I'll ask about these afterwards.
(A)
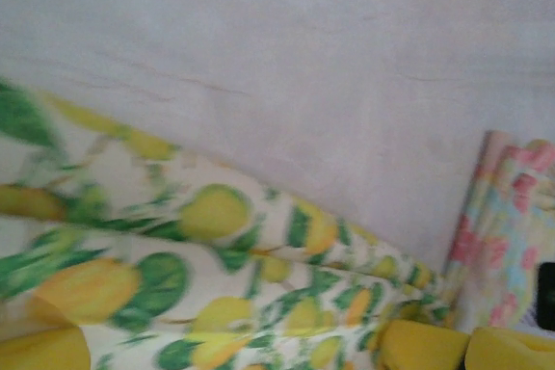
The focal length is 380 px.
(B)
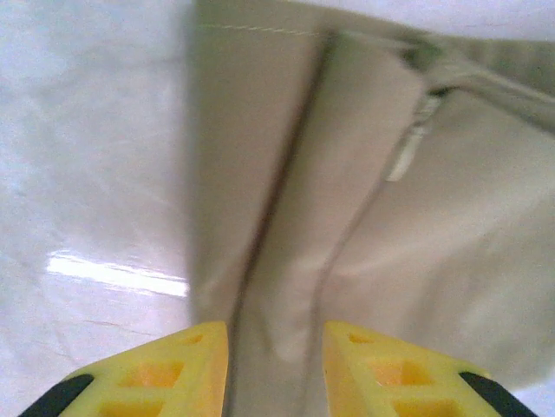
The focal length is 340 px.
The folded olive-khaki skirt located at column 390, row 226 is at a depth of 129mm.
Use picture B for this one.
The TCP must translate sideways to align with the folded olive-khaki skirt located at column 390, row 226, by 44mm right.
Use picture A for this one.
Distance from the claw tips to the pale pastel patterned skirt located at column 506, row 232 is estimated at 306mm.
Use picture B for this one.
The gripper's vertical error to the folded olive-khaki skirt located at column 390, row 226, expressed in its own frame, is 10mm up.
